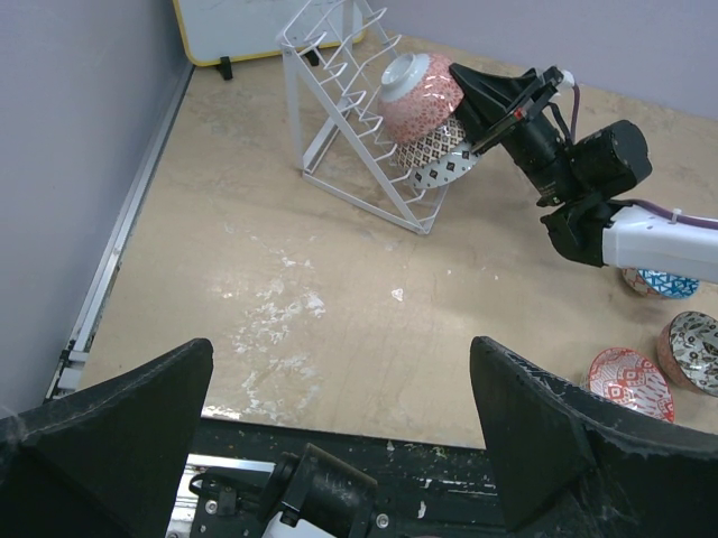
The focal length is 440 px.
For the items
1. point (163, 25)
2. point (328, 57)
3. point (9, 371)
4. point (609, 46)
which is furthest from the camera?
point (609, 46)

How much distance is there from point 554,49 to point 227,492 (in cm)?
89.4

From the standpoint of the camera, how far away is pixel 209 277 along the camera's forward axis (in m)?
0.526

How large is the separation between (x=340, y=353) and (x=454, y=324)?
0.521ft

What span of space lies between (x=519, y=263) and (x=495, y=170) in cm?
16.7

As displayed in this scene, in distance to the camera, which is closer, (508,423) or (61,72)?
(508,423)

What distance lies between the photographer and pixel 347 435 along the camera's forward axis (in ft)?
1.618

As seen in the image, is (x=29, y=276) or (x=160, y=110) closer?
(x=29, y=276)

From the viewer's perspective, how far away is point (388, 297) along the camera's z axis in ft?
1.867

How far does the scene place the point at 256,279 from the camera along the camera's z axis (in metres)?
0.538

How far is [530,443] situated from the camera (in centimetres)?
9.3

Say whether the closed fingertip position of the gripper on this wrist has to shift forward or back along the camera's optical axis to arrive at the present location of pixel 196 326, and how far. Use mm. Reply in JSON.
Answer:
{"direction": "forward", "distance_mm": 351}

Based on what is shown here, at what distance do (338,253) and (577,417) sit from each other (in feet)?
1.669

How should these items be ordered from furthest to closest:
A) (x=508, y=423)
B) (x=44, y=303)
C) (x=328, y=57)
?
(x=328, y=57), (x=44, y=303), (x=508, y=423)

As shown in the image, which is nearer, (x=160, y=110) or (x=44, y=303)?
(x=44, y=303)

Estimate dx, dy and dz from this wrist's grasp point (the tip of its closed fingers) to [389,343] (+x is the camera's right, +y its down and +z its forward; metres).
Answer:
(0.040, 0.063, 0.395)

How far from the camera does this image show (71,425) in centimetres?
8.0

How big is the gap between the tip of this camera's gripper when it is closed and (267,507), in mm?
268

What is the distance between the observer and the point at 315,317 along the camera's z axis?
1.755ft

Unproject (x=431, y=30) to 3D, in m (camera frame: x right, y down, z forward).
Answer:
(0.123, -0.448, 0.800)

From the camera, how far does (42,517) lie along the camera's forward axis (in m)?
0.073

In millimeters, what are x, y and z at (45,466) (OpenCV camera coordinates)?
(-54, 33, 73)

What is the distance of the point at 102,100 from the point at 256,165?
19.3 centimetres

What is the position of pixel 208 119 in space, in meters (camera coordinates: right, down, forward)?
(-0.224, -0.220, 0.621)

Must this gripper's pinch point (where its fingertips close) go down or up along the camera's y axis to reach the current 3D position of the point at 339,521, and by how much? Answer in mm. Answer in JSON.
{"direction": "down", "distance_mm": 157}

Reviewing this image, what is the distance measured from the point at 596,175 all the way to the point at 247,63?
533 mm

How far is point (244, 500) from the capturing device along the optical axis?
0.431 meters
